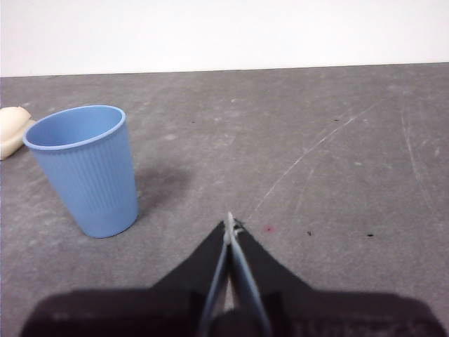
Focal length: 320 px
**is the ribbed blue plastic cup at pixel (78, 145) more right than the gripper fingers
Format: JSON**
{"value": false}

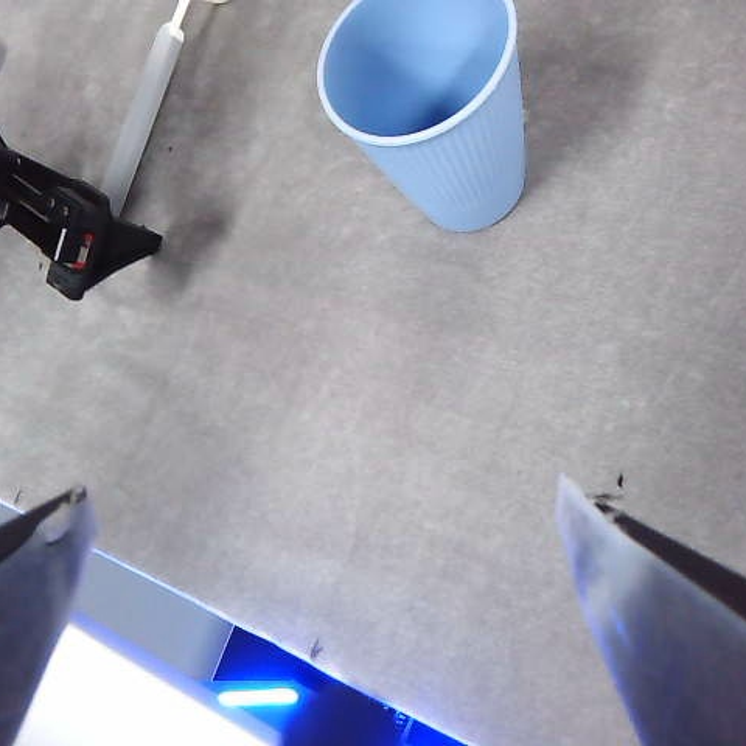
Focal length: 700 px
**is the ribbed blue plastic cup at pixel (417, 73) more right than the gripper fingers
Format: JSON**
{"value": true}

